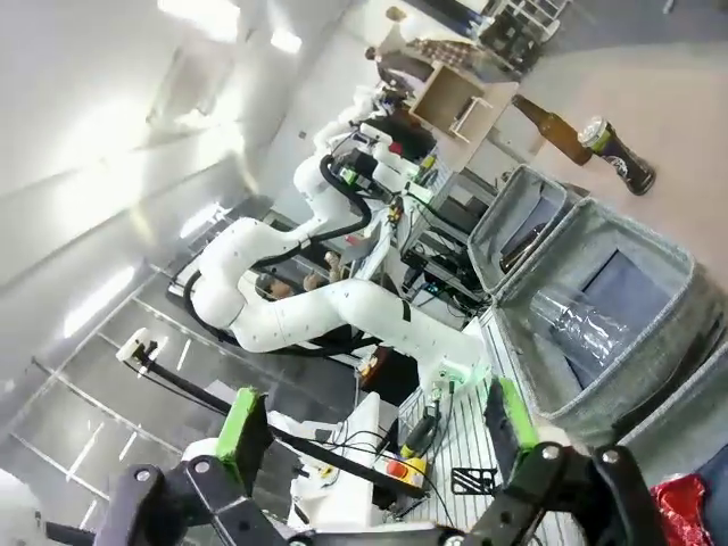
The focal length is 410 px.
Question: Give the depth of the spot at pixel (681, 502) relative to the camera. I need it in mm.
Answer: 233 mm

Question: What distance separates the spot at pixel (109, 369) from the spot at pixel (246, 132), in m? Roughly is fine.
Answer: 2.83 m

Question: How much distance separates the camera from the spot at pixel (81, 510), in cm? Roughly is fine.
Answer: 205 cm

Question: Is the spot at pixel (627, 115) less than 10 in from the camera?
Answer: No

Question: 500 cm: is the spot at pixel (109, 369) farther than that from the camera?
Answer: No

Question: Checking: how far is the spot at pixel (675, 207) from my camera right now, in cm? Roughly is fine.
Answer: 45 cm

